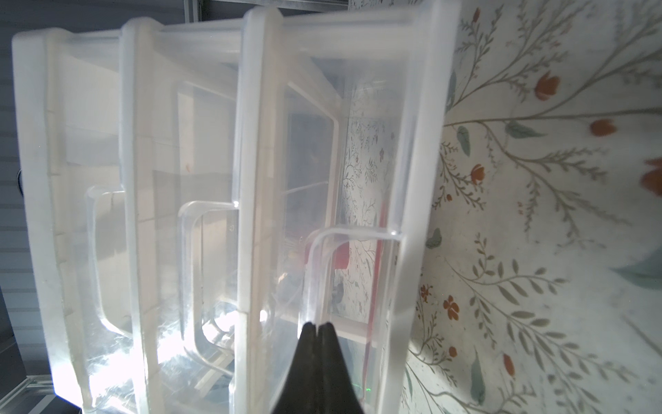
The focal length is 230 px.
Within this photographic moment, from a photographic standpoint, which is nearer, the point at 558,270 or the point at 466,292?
the point at 558,270

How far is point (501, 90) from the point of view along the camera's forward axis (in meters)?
0.131

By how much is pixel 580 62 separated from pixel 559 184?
0.046m

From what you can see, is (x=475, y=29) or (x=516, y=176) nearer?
(x=516, y=176)

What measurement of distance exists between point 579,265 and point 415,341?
0.162m

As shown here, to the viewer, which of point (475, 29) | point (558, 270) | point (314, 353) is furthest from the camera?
point (475, 29)

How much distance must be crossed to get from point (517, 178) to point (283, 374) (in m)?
0.170

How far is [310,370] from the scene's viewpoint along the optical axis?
6.9cm

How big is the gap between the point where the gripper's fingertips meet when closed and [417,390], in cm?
18.9

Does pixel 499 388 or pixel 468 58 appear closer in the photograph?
pixel 499 388

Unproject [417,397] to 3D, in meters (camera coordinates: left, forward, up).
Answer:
(-0.090, 0.218, -0.170)

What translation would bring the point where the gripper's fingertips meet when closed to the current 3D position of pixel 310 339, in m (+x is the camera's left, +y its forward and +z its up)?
(0.004, -0.013, 0.006)

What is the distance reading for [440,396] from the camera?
183 mm

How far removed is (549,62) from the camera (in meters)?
0.107

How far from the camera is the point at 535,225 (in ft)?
0.368

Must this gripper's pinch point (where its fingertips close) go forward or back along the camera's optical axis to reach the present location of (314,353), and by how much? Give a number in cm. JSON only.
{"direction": "back", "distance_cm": 1.9}

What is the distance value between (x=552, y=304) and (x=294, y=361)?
0.117m

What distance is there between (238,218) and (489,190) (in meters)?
0.143

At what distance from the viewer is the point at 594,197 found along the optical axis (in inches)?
3.55

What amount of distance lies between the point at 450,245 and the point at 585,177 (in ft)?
0.296

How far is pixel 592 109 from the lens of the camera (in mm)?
91

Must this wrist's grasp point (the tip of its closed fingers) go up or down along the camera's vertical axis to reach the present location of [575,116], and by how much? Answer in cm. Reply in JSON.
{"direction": "up", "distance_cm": 8.4}

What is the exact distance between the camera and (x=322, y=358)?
0.242 ft

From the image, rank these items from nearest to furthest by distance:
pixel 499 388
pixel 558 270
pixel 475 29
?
pixel 558 270, pixel 499 388, pixel 475 29

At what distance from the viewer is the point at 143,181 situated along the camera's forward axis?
0.384ft

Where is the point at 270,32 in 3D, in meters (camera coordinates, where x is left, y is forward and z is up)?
(0.020, 0.092, 0.063)

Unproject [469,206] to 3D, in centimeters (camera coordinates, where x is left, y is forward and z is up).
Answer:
(-9.9, 15.5, -0.2)
